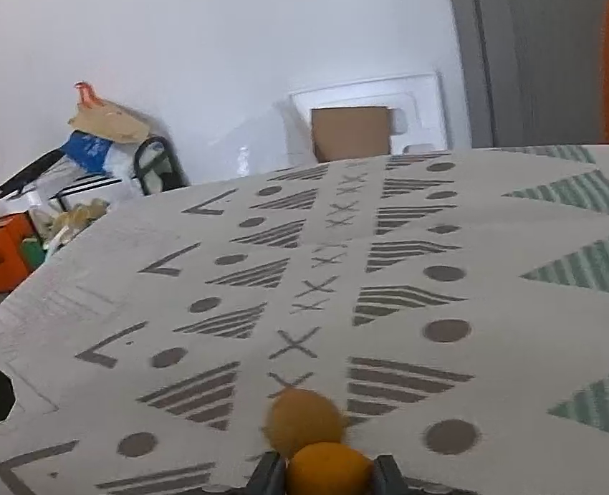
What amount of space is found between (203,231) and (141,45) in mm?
1557

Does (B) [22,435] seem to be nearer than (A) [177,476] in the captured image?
No

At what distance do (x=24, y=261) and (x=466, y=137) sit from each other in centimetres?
183.7

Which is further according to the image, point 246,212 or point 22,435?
point 246,212

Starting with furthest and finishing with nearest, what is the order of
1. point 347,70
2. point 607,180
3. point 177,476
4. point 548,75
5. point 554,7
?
point 347,70 → point 548,75 → point 554,7 → point 607,180 → point 177,476

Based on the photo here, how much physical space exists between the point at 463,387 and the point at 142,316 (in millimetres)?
184

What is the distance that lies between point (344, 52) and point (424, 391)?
149.8 cm

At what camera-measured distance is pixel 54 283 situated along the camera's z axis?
1.237ft

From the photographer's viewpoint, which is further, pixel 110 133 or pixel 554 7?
pixel 110 133

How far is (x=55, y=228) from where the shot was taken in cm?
187.2

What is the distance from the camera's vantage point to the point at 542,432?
158 millimetres

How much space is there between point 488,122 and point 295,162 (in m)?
0.585

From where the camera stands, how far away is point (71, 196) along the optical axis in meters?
1.825

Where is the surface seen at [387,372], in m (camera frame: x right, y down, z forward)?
(0.032, 0.048, 0.200)

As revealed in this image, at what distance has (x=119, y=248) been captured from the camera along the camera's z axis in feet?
1.294

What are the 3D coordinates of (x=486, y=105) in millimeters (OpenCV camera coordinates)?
(525, -434, 1487)

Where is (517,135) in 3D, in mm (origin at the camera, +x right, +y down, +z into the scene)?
(629, -356, 1500)

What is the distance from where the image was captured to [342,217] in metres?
0.332

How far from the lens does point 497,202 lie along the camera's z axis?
29.9 cm

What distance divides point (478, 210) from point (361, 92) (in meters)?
1.350

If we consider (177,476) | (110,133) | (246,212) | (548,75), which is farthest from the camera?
(110,133)

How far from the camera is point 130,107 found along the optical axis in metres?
1.816

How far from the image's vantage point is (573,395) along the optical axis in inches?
6.54
